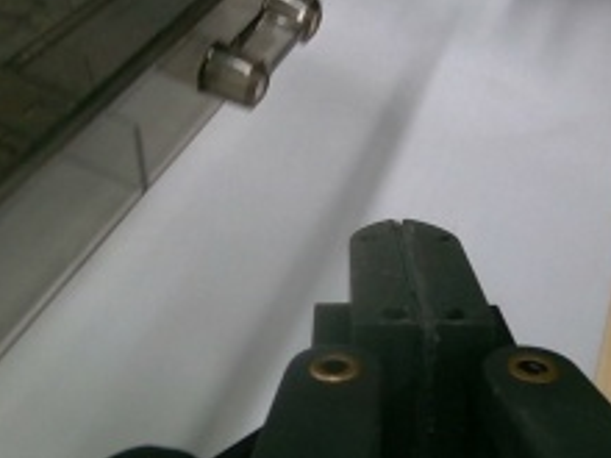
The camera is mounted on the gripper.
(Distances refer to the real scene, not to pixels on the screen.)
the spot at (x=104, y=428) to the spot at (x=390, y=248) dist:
0.095m
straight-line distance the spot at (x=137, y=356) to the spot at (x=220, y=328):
0.023m
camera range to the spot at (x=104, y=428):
0.153m
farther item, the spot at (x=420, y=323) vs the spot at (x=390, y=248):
The spot at (x=390, y=248)
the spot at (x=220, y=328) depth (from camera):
0.172m
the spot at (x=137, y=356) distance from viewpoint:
0.165m
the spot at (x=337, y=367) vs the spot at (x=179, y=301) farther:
The spot at (x=179, y=301)
